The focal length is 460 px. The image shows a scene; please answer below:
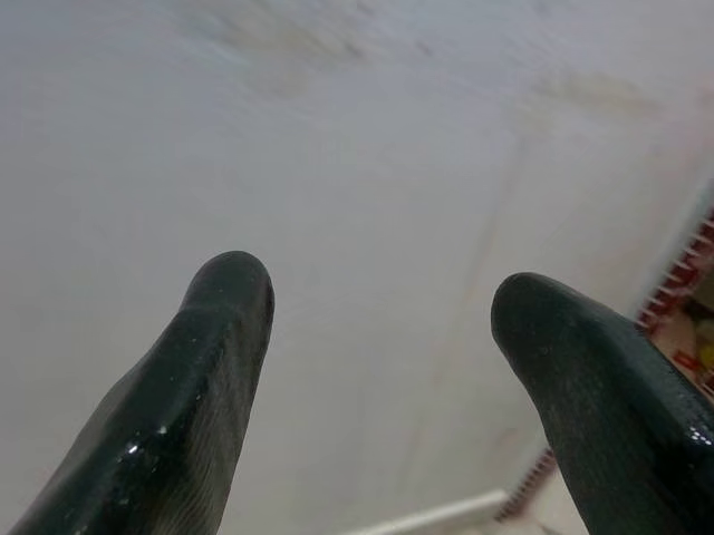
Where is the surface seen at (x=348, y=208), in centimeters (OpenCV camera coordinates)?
(-1.2, -5.1, 39.1)

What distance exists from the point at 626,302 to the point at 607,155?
268 millimetres

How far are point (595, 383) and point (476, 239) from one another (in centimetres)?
41.0

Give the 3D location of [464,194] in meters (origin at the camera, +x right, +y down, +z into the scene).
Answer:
(0.096, -0.070, 0.428)

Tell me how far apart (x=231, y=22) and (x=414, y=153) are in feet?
0.560

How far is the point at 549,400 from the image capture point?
0.084m

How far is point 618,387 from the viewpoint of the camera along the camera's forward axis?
64 millimetres

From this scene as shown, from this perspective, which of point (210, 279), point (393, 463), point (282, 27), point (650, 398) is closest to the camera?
point (650, 398)

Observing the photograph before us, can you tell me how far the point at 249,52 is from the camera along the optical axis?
0.295 metres

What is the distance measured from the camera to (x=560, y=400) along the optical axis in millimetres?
79

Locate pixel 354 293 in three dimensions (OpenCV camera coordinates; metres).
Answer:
(-0.009, 0.026, 0.451)

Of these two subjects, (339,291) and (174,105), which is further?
(339,291)

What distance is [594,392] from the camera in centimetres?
6.9

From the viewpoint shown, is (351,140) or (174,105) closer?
(174,105)

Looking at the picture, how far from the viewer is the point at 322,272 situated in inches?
16.58

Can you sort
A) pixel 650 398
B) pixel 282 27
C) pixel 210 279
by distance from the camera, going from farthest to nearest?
pixel 282 27, pixel 210 279, pixel 650 398

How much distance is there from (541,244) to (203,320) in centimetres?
49.4

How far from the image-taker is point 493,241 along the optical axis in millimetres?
479

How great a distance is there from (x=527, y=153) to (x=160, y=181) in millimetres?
323

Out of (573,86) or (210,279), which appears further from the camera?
(573,86)

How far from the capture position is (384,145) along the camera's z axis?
0.367m

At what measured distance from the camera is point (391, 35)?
1.055 ft
